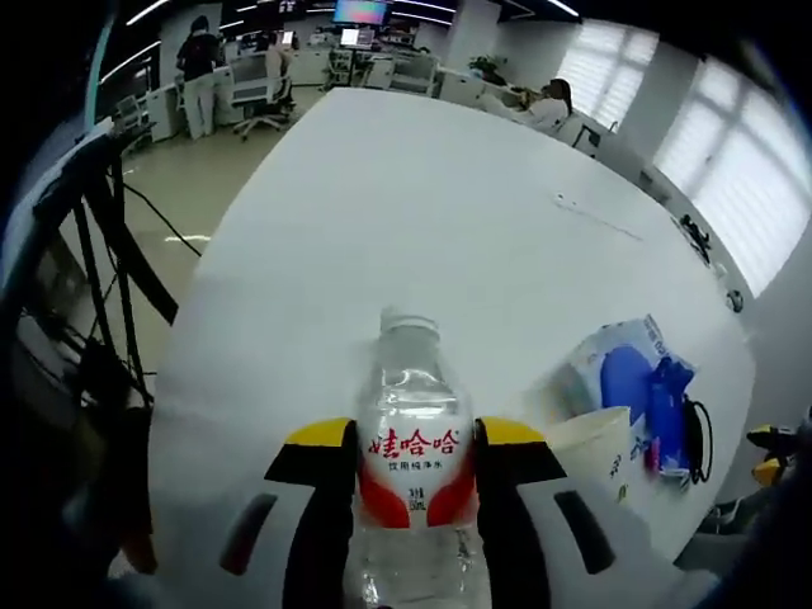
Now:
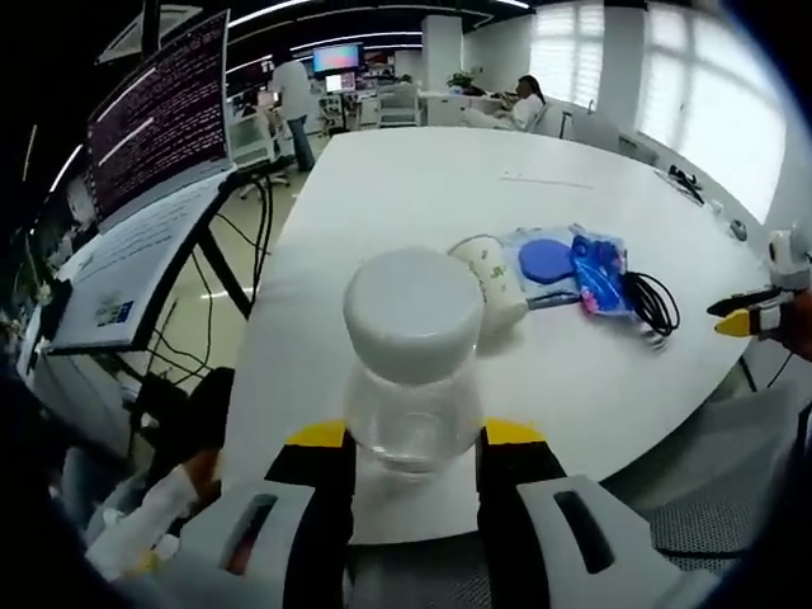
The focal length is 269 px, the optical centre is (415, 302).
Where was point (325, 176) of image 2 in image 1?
[309, 140]
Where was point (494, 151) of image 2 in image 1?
[536, 157]
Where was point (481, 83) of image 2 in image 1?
[503, 73]
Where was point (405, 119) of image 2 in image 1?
[416, 90]
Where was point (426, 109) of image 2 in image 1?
[441, 84]
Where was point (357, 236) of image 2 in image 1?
[344, 285]
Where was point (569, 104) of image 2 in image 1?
[589, 119]
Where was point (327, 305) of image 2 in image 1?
hidden
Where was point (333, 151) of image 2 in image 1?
[330, 106]
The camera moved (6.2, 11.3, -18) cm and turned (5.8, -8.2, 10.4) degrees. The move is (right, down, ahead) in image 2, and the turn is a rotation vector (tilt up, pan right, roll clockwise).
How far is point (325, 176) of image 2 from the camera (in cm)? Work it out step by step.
In image 1: (309, 140)
Lens distortion: too large to triangulate
Depth ≈ 56.8 cm
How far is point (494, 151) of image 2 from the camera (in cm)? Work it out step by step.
In image 1: (536, 157)
Lens distortion: too large to triangulate
Depth ≈ 70.3 cm
